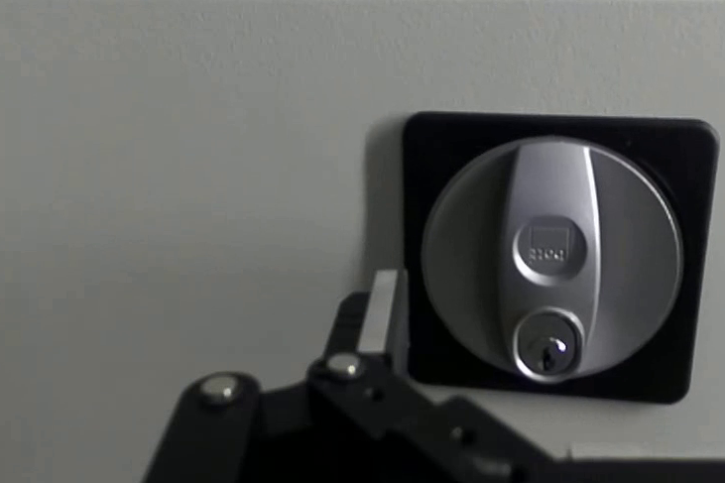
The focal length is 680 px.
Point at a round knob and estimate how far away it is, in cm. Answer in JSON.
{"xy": [553, 252], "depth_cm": 19.7}
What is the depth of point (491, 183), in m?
0.20
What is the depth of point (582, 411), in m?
0.22
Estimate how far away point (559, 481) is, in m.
0.08
